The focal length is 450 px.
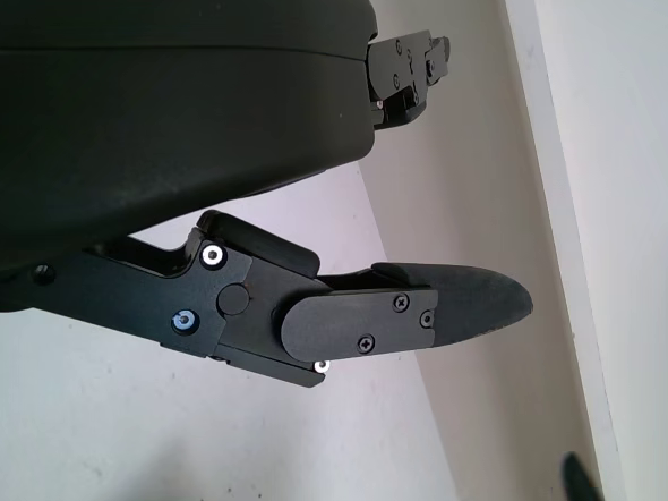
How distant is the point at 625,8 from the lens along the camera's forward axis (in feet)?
1.330

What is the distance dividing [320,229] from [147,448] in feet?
0.748

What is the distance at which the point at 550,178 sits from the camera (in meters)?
0.420

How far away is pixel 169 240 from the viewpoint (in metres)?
0.242

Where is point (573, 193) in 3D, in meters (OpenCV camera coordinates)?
(0.243, -0.058, 0.448)

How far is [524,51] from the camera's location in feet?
1.315

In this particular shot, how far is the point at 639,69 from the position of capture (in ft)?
1.365

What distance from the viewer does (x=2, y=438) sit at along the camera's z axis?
0.153 m

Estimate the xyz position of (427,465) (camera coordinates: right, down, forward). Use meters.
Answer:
(0.100, 0.230, 0.475)

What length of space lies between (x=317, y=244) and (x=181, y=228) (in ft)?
0.468

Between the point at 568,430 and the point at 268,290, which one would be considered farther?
the point at 568,430

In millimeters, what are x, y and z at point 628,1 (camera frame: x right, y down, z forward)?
(272, -229, 404)

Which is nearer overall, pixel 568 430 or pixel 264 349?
pixel 264 349

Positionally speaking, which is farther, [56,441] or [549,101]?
[549,101]

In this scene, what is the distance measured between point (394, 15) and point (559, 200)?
0.252 m

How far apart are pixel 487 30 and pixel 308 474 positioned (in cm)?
42.1

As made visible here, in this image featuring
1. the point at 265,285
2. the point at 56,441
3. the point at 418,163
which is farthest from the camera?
the point at 418,163

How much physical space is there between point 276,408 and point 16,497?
0.151m

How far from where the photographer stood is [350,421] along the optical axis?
0.357 metres

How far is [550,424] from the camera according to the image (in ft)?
1.727

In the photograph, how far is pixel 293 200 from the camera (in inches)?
14.16

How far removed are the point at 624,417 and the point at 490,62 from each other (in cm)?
42.1

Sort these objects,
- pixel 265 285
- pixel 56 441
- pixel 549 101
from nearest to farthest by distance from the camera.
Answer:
pixel 265 285 < pixel 56 441 < pixel 549 101
